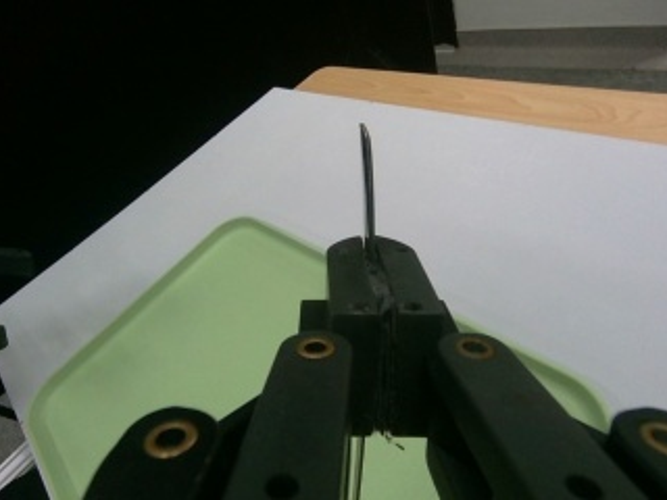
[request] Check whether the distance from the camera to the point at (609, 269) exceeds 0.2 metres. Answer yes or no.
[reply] Yes.
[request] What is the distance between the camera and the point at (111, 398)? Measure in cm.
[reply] 37.7 centimetres.
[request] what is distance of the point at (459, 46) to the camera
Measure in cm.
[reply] 189.6 centimetres.
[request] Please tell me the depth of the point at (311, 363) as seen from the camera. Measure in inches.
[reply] 2.7 inches.
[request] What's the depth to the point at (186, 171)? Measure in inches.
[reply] 23.4 inches.
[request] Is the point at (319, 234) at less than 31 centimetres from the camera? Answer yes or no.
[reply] No.
